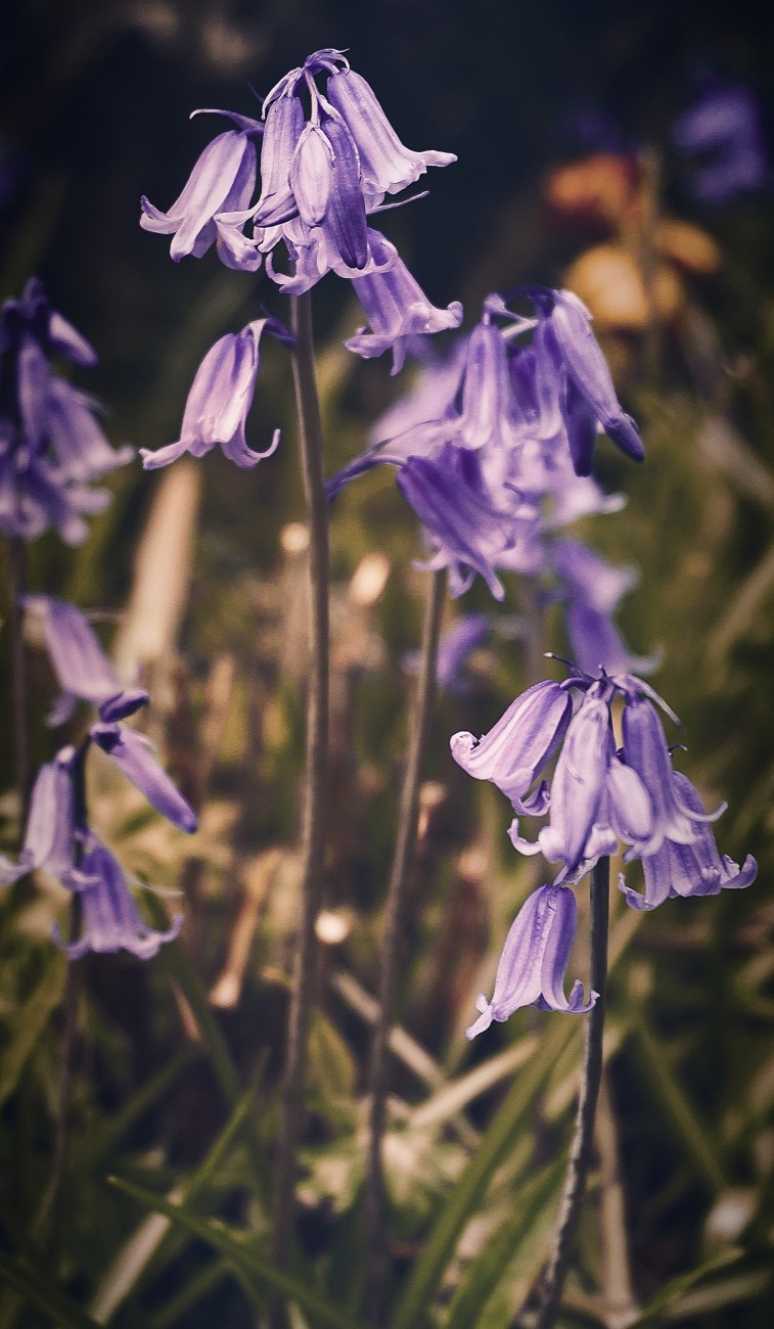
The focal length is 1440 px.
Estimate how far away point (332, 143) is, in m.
0.164
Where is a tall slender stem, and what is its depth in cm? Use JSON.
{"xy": [312, 772], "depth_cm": 19.8}
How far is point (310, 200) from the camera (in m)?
0.161
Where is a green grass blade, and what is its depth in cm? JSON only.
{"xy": [158, 1231], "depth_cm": 24.2}
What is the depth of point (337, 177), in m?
0.163
